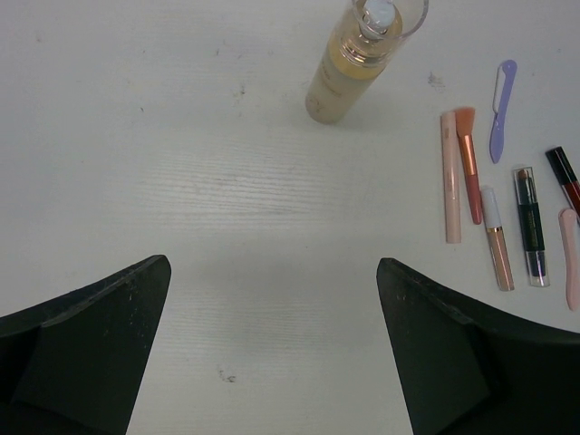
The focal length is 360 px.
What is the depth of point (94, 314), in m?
0.093
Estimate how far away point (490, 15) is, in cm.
35.7
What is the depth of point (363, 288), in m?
0.345
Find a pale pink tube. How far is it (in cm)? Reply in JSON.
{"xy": [449, 140], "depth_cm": 34.7}
